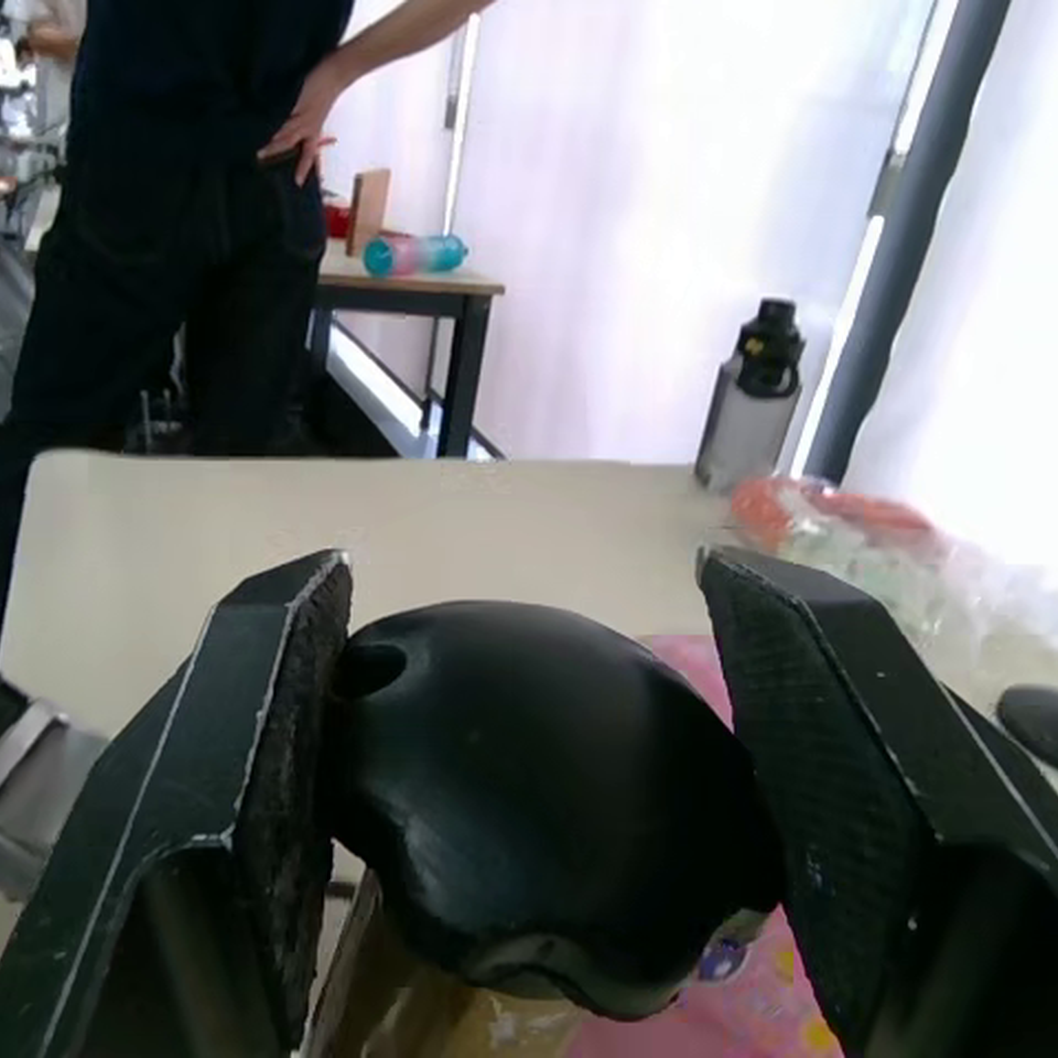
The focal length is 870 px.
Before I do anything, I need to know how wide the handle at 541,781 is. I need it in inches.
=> around 1.6 in
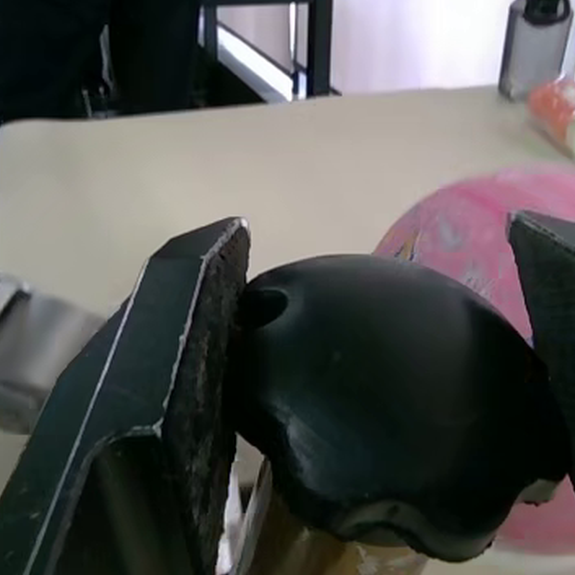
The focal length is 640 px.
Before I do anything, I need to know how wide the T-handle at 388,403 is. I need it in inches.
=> around 1.6 in
